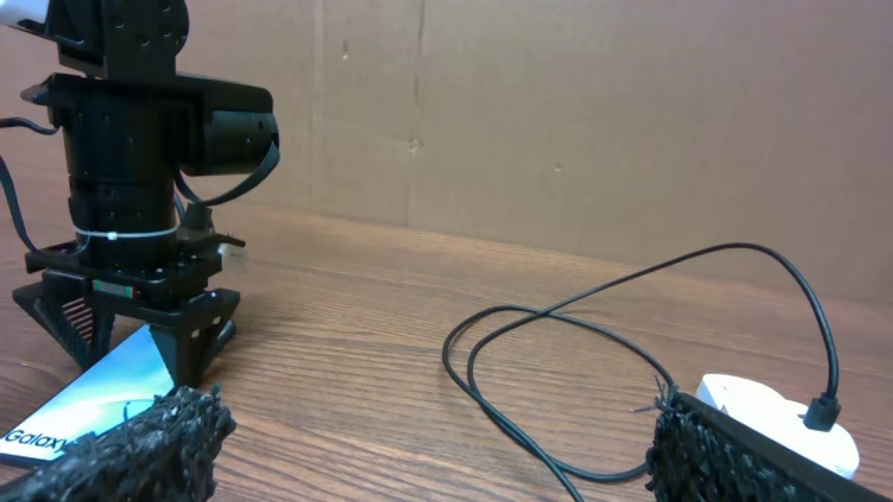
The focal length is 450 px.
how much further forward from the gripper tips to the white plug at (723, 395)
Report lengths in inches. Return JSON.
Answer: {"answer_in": 7.7}
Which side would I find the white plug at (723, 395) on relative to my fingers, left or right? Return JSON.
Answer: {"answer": "right"}
